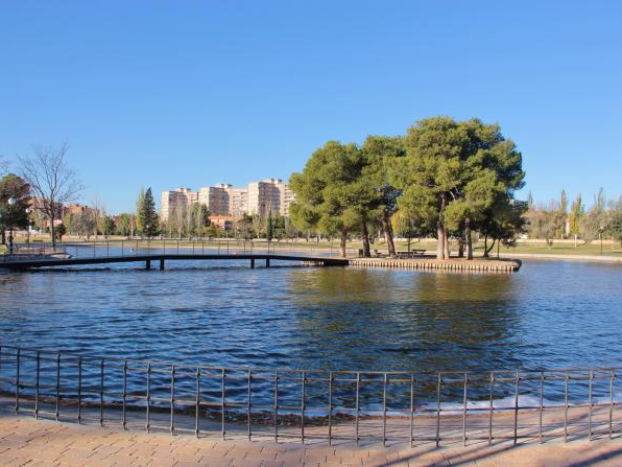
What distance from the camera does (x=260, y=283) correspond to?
122 feet

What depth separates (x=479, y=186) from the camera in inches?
1860

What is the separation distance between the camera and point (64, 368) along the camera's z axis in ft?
42.6

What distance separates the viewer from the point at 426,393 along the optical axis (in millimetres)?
11869

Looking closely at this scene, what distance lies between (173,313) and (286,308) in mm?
5251

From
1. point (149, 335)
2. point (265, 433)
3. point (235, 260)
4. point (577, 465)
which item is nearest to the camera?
point (577, 465)

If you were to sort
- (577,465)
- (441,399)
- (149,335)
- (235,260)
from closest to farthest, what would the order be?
(577,465) → (441,399) → (149,335) → (235,260)

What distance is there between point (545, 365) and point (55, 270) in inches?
1587

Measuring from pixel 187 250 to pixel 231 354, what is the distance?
218 ft

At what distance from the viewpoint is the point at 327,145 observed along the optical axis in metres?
59.1

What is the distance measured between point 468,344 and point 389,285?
61.7 feet

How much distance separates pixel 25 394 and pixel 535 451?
9.35 meters

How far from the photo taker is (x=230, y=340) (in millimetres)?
17407

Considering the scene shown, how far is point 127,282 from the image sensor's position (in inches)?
1438

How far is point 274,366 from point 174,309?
11.3 meters

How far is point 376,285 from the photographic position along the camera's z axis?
35898 millimetres

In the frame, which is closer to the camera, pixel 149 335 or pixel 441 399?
pixel 441 399

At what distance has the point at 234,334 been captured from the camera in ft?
60.0

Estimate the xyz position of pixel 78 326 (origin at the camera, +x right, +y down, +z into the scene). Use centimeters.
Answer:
(-850, 340, 1904)

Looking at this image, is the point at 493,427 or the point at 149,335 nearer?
the point at 493,427

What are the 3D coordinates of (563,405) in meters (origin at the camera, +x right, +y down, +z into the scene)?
(4.82, 3.29, 10.10)

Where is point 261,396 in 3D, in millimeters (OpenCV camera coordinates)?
(-1089, 3576, 11490)

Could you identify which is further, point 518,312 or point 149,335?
point 518,312
